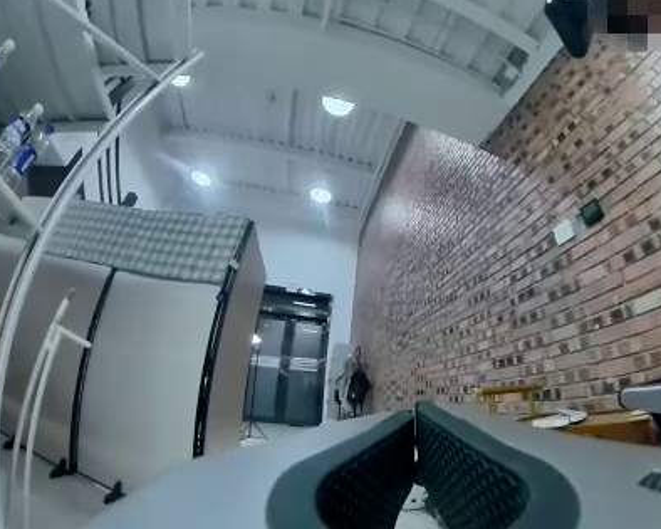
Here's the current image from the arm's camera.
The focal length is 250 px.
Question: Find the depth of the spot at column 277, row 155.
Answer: 20.1 ft.

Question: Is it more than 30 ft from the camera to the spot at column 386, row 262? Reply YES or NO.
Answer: NO

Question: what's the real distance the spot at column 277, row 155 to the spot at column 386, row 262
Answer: 13.5 ft

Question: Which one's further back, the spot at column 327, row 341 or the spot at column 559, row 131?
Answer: The spot at column 327, row 341, by depth.

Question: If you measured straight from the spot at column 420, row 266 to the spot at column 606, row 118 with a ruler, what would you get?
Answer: My estimate is 6.5 ft.

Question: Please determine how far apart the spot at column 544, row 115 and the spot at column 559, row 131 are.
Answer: I'd say 0.7 ft.

